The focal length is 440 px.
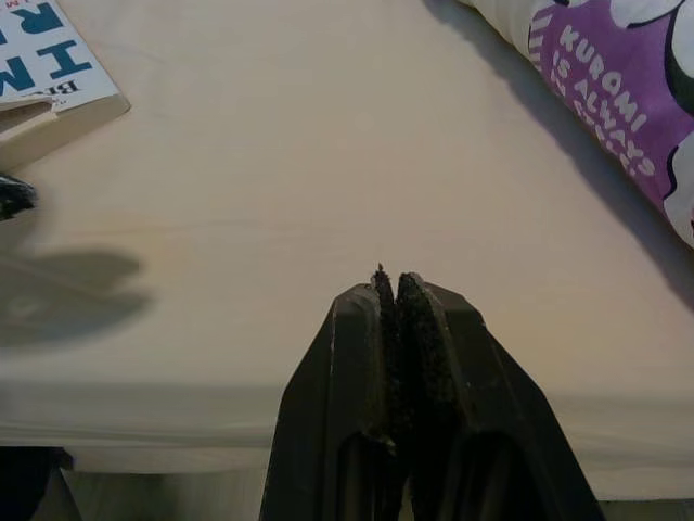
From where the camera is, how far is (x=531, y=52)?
24.7cm

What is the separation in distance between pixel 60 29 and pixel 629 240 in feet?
1.286

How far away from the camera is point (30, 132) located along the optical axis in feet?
0.885

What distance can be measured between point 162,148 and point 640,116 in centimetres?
25.5

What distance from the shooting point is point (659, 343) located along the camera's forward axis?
19.7 centimetres

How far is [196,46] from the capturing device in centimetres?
31.8

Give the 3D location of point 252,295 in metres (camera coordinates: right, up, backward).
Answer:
(-0.048, -0.020, -0.223)

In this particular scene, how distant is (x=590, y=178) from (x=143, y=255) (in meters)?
0.244

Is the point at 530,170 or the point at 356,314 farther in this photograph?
the point at 530,170

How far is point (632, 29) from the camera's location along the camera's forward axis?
0.604 feet

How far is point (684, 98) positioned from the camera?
6.74 inches

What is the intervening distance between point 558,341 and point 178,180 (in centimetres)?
22.1

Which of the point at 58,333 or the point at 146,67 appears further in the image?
the point at 146,67

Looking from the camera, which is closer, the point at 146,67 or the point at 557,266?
the point at 557,266

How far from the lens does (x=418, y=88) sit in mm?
283

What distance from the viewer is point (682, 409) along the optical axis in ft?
0.645

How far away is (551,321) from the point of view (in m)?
0.206

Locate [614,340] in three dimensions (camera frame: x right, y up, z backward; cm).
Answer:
(12.2, -3.8, -20.0)

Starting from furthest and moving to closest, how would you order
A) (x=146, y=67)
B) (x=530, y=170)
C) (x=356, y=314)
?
(x=146, y=67) → (x=530, y=170) → (x=356, y=314)

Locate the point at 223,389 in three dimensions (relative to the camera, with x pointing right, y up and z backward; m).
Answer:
(-0.060, -0.065, -0.215)

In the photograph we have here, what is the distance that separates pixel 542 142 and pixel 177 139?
8.65 inches

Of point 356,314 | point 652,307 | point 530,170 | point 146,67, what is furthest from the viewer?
point 146,67

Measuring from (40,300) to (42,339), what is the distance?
0.021 meters
